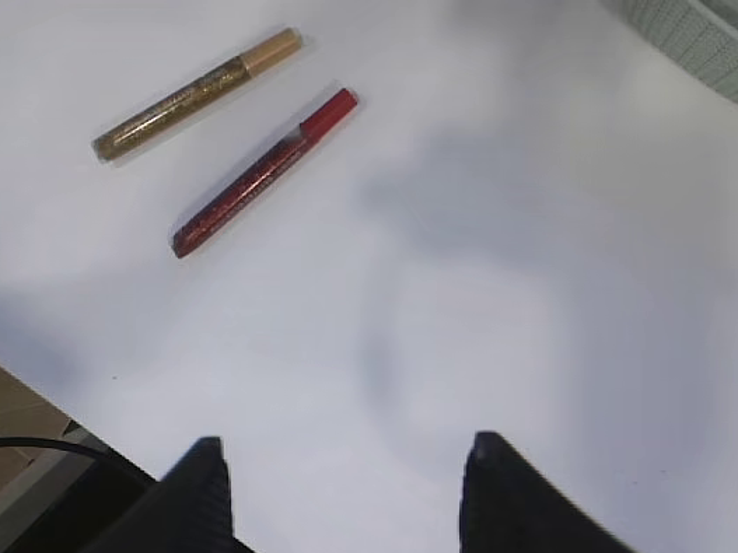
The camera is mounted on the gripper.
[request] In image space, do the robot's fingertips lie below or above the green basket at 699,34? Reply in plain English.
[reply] In the camera image, the robot's fingertips are below the green basket at 699,34.
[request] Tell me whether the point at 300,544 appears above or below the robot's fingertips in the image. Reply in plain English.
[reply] The point at 300,544 appears below the robot's fingertips in the image.
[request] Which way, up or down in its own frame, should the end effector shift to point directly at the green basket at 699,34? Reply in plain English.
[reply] In the gripper's frame, the vertical direction toward the green basket at 699,34 is up.
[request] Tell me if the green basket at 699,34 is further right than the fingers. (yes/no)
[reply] yes
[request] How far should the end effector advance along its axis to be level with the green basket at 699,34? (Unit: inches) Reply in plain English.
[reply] The gripper's remaining advance to be level with the green basket at 699,34 is 8.7 inches.
